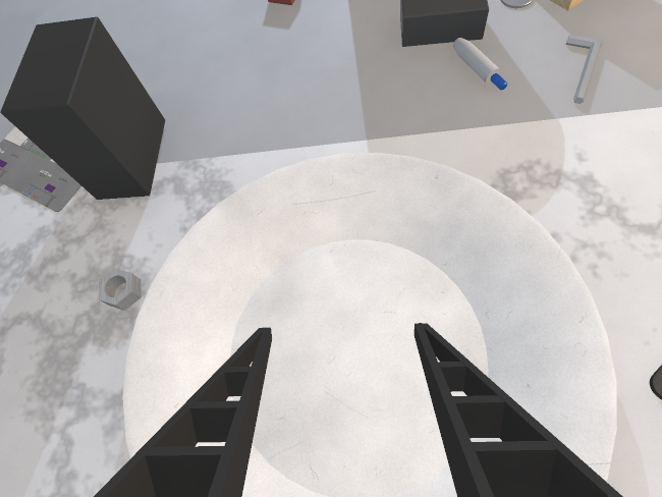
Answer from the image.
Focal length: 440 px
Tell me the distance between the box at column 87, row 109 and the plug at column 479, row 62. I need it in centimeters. 22.8 cm
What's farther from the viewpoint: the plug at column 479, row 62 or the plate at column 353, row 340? The plug
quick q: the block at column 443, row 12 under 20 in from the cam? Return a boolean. True
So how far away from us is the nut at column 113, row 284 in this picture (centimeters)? 24.7 cm
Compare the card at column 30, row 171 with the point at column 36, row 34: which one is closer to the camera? The point at column 36, row 34
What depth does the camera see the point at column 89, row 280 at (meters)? 0.255 m
